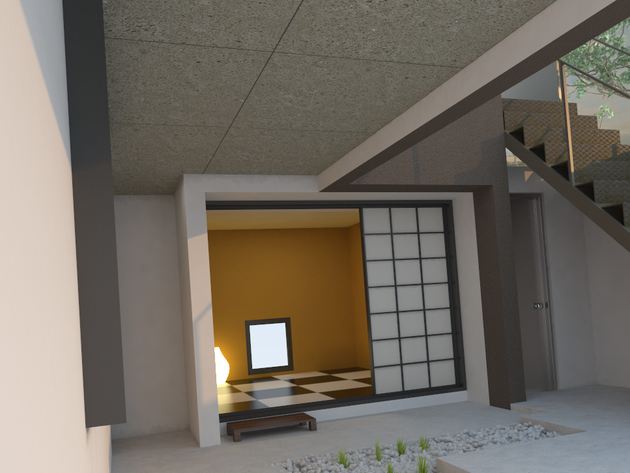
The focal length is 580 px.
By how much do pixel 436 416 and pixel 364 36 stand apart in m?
3.55

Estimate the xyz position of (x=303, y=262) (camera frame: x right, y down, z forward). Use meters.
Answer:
(-0.16, 0.37, 8.26)

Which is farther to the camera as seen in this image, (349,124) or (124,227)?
(124,227)

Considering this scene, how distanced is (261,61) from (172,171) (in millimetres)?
2064

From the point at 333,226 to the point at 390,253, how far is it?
271 cm

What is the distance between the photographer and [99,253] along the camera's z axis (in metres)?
1.61

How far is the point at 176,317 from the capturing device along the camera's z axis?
531 cm

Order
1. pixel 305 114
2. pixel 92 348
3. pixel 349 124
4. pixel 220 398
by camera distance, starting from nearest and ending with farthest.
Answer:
pixel 92 348
pixel 305 114
pixel 349 124
pixel 220 398

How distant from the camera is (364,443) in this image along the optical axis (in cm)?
419

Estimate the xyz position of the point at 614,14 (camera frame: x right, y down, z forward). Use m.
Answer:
(1.11, -0.81, 2.19)

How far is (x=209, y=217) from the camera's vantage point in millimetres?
6872

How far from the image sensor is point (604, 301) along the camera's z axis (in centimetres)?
570

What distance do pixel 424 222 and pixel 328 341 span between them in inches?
118

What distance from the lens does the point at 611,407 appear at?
4571 millimetres

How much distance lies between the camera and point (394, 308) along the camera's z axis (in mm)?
5655

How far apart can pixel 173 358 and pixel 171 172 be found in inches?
68.7

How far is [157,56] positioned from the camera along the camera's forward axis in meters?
2.60

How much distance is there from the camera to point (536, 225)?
5885 millimetres

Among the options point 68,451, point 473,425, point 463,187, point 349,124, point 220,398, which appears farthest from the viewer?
point 220,398

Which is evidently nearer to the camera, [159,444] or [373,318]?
[159,444]

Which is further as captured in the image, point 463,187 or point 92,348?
point 463,187

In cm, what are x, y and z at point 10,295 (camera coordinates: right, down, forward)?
(-30, 6, 57)

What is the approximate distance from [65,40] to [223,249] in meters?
6.31
